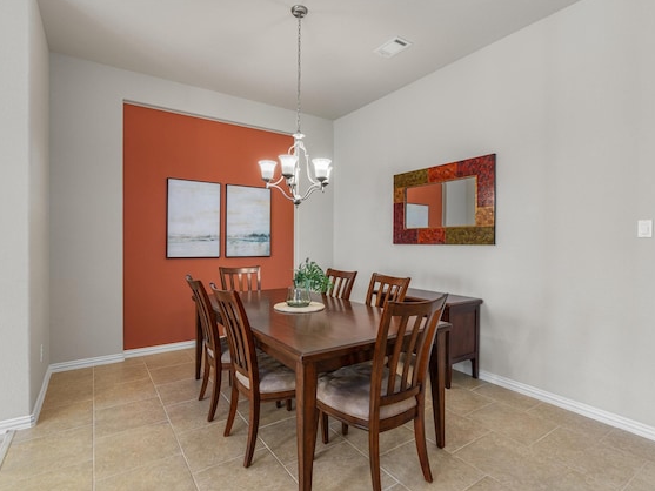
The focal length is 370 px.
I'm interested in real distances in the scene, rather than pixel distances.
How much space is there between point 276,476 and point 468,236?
246cm

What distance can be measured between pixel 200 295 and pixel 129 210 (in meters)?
1.96

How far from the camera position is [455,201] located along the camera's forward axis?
3.45 meters

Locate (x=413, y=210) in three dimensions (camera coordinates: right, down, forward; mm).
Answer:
(913, -369, 3918)

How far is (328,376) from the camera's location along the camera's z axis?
1997 millimetres

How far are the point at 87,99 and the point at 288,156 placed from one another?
226 centimetres

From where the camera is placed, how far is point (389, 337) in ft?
6.01

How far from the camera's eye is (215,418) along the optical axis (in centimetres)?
246

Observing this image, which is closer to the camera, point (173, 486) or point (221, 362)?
point (173, 486)

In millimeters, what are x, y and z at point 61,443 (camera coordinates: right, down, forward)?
(-1582, 1179, 2148)

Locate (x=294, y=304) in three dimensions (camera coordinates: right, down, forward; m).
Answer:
(-0.24, 0.42, 2.61)

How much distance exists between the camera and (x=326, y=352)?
5.39 ft

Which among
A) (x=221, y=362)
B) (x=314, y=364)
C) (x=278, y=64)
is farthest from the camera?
(x=278, y=64)

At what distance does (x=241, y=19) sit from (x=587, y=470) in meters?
3.68

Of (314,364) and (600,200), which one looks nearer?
(314,364)

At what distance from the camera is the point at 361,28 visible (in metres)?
2.94

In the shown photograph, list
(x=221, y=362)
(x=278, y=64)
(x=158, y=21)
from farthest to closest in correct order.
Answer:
(x=278, y=64)
(x=158, y=21)
(x=221, y=362)

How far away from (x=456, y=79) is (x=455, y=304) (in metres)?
2.12

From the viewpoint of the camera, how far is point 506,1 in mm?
2627

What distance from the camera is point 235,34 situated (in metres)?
3.02

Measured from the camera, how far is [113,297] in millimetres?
3566

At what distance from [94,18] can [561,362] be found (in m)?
4.38

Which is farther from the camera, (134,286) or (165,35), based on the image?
(134,286)
